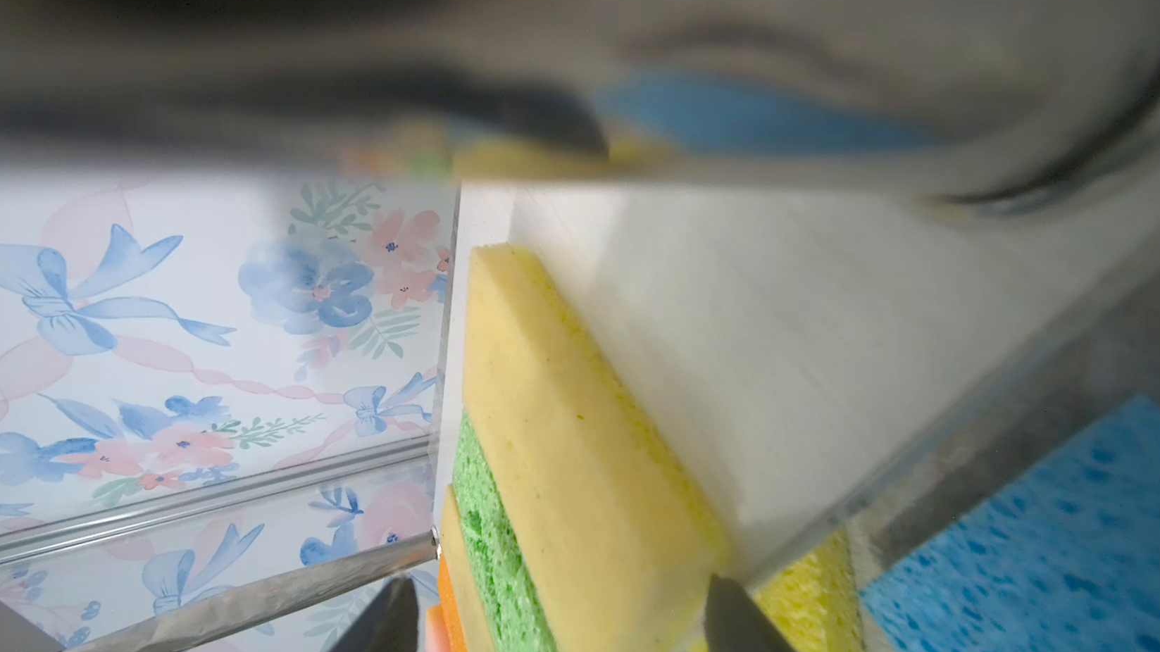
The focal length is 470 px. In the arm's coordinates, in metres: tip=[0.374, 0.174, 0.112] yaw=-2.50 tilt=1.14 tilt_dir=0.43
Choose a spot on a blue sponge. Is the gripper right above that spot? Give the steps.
Blue sponge: pixel (1077, 619)
Spot straight below the gripper: (636, 578)
Offset right in the image ~ 0.045 m
Offset up in the image ~ 0.000 m
Image right, in the arm's axes = (cos(yaw), sin(yaw)) = (cos(-2.50), sin(-2.50)) = (-0.801, -0.598)
Image up, in the arm's axes = (-sin(yaw), cos(yaw)) = (0.598, -0.801)
Move = offset right * image right + offset up * image up = 0.045 * (-0.801, -0.598) + 0.000 * (0.598, -0.801) = (-0.036, -0.027) m
Target = tip + move = (0.374, 0.174) + (-0.036, -0.027) = (0.338, 0.147) m
Distance to move = sqrt((-0.036)**2 + (-0.027)**2) = 0.045 m
Lined up (within 0.02 m)? 0.045 >= 0.02, so no
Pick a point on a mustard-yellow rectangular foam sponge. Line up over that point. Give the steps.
Mustard-yellow rectangular foam sponge: pixel (621, 537)
Spot straight below the gripper: (636, 578)
Offset right in the image ~ -0.006 m
Offset up in the image ~ 0.006 m
Image right, in the arm's axes = (cos(yaw), sin(yaw)) = (cos(-2.50), sin(-2.50)) = (-0.801, -0.598)
Image up, in the arm's axes = (-sin(yaw), cos(yaw)) = (0.598, -0.801)
Move = offset right * image right + offset up * image up = -0.006 * (-0.801, -0.598) + 0.006 * (0.598, -0.801) = (0.008, -0.001) m
Target = tip + move = (0.374, 0.174) + (0.008, -0.001) = (0.382, 0.173) m
Distance to move = sqrt(0.008**2 + (-0.001)**2) = 0.008 m
Lined up to begin with (within 0.02 m)? 0.008 < 0.02, so yes
